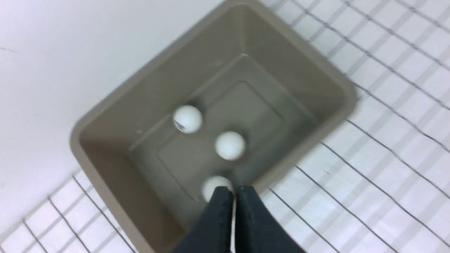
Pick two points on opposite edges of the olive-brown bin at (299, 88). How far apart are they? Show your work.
Actual span ≈ 30.9 cm
Edges: (107, 207), (309, 44)
Apparent span = √((309 - 107)² + (207 - 44)²) = 260 px
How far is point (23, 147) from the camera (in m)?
0.367
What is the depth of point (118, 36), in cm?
35.0
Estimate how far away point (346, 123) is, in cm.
46.4
